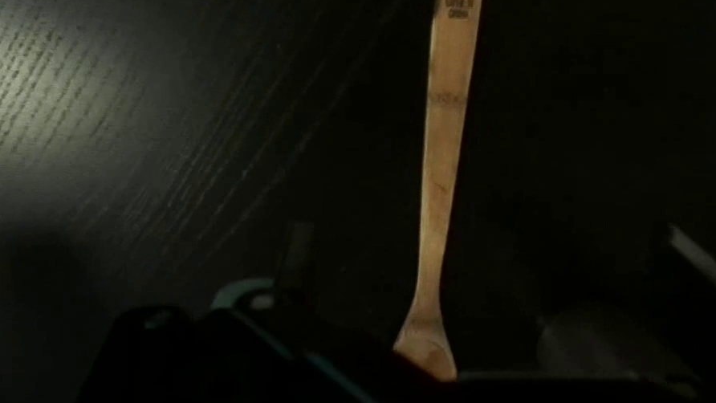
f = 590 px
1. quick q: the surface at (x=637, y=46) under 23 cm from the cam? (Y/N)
N
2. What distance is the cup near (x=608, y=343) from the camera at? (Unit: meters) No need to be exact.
0.30 m
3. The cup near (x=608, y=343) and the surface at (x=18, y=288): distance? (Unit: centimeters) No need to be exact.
31 cm
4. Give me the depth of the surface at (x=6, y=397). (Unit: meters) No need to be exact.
0.35 m
